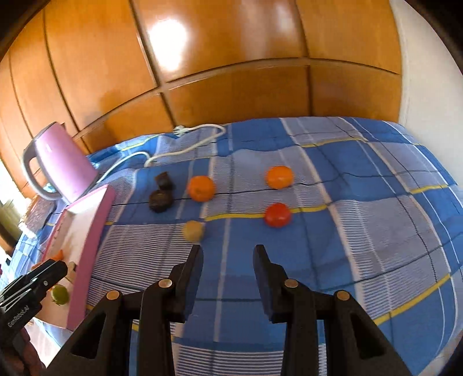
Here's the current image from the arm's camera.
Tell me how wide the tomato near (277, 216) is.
About 3.1 cm.
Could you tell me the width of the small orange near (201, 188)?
About 4.0 cm.
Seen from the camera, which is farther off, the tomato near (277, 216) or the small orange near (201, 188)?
The small orange.
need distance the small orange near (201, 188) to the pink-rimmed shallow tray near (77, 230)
About 30.2 cm.
